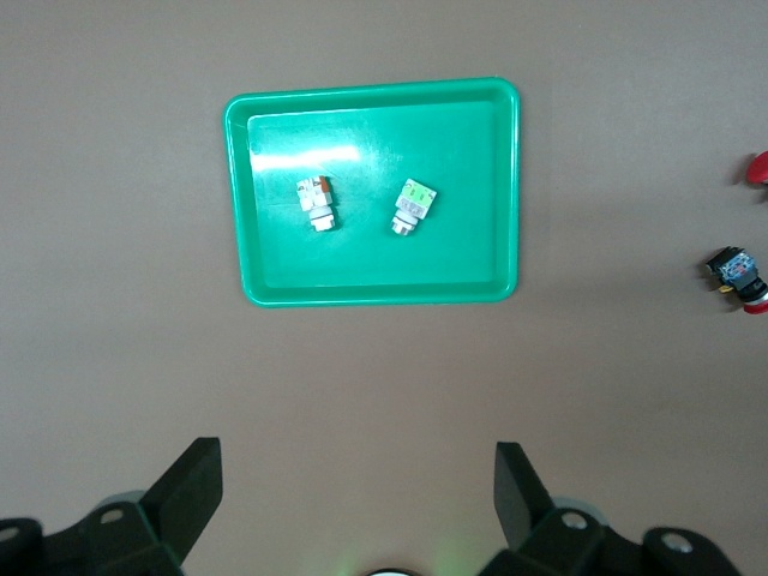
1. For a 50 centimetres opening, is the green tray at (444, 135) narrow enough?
yes
